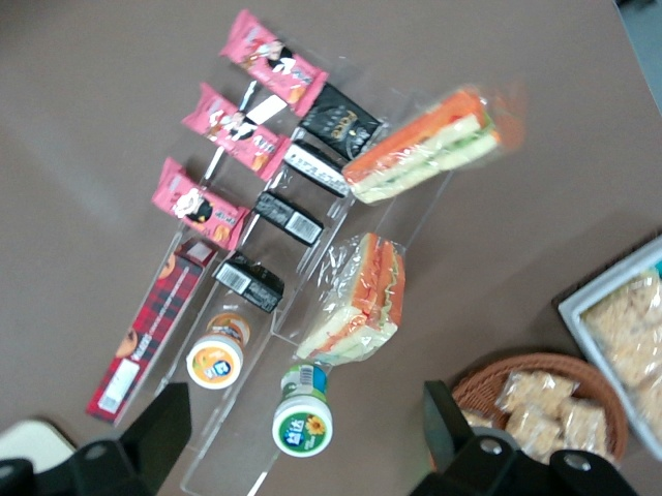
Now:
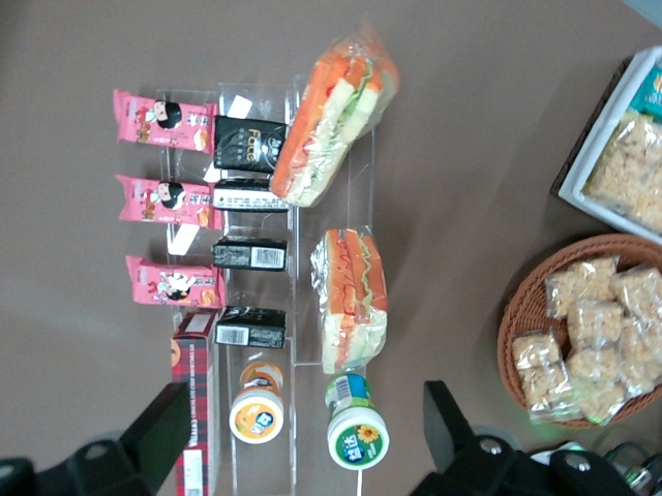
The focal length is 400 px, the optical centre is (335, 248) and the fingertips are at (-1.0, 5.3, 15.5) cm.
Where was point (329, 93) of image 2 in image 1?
[453, 120]
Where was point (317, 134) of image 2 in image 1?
[417, 148]
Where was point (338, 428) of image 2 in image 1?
[293, 408]
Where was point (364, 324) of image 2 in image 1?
[372, 329]
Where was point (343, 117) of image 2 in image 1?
[453, 147]
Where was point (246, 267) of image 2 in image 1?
[280, 226]
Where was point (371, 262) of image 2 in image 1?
[397, 280]
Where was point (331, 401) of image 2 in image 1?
[290, 382]
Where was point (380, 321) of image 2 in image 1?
[387, 334]
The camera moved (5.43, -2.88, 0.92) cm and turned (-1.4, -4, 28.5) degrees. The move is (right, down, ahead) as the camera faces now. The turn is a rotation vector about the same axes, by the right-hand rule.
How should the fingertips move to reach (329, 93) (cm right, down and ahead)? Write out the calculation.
Same point in image 1: (453, 120)
Lens distortion: small
With the camera's turn undone = (453, 120) rotated by (1.4, 4, -28.5) degrees = (403, 58)
Shift in x = 403 − 329 = 74 px
Pixels from centre = 403 − 335 = 68 px
Depth = (focal length × move right − pixels from centre × move ahead) / shift = (400 × 5.43 − 68 × 0.92) / 74 = (2172 − 62.56) / 74 = 2109.44 / 74 = 28.5 cm
Right of the camera = (x − centre x) × depth / focal length = (329 − 335) × 28.5 / 400 = -0.4 cm
Down from the camera = (y − centre y) × depth / focal length = (93 − 248) × 28.5 / 400 = -11.0 cm
Offset = (right, down, depth) − fingertips = (-0.4, -11.0, 28.5) − (-1.0, 5.3, 15.5) = (0.6, -16.3, 13.0) cm
Would the fingertips close on that exact spot? no
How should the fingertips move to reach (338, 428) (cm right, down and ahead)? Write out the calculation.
Same point in image 1: (293, 408)
Lens distortion: small
With the camera's turn undone = (293, 408) rotated by (1.4, 4, -28.5) degrees = (399, 391)
Shift in x = 399 − 338 = 61 px
Pixels from centre = 399 − 335 = 64 px
Depth = (focal length × move right − pixels from centre × move ahead) / shift = (400 × 5.43 − 64 × 0.92) / 61 = (2172 − 58.88) / 61 = 2113.12 / 61 = 34.6 cm
Right of the camera = (x − centre x) × depth / focal length = (338 − 335) × 34.6 / 400 = 0.3 cm
Down from the camera = (y − centre y) × depth / focal length = (428 − 248) × 34.6 / 400 = 15.6 cm
Offset = (right, down, depth) − fingertips = (0.3, 15.6, 34.6) − (-1.0, 5.3, 15.5) = (1.3, 10.3, 19.1) cm
Would the fingertips close on that exact spot? no
